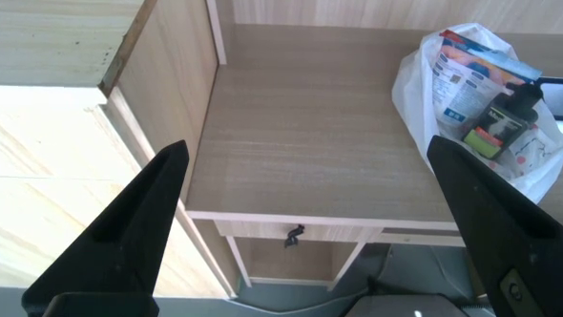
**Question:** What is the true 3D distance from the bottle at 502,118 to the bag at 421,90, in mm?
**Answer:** 120 mm

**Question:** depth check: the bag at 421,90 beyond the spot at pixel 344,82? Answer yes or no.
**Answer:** No

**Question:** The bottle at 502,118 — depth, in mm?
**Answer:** 467 mm

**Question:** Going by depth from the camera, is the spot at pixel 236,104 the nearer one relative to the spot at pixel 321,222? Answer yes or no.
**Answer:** No

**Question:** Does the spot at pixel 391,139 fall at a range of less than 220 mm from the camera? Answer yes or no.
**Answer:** No

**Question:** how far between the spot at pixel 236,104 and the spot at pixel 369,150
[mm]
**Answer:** 251 mm

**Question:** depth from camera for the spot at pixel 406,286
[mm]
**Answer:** 1072 mm

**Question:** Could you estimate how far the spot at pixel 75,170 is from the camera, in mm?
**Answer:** 350 mm

